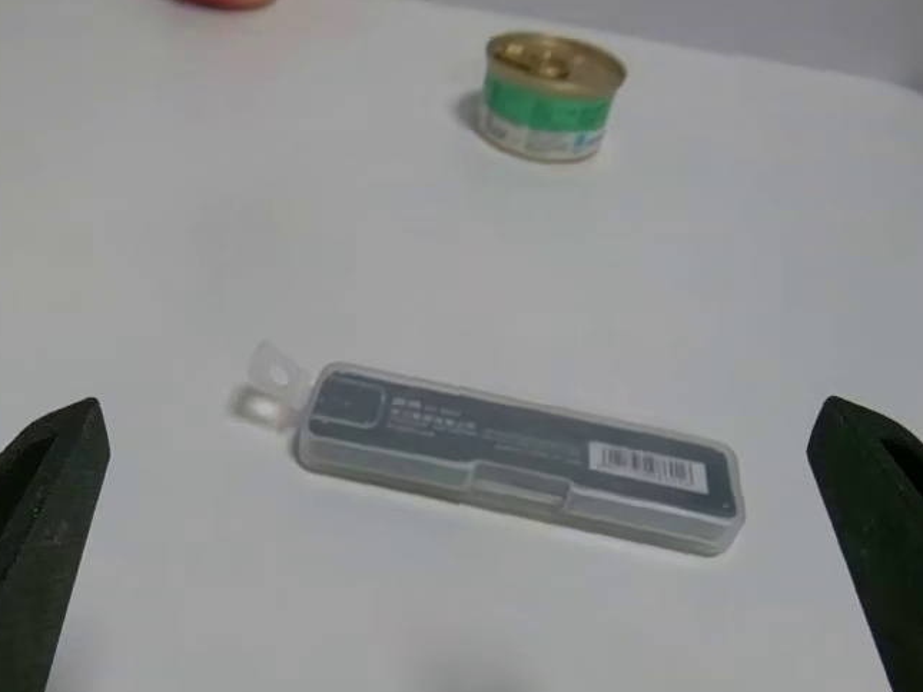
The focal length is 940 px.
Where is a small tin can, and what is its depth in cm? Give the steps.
Location: (553, 95)
Endpoints: (484, 82), (608, 113)
Size in the image = √((608 − 484)² + (113 − 82)²) = 128 px
Physical size ≈ 5.9 cm
Distance = focal length × physical size / size in the image = 940 × 5.9 / 128 = 43.3 cm
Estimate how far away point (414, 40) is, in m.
0.54
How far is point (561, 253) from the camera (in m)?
0.39
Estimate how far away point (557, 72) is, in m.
0.45
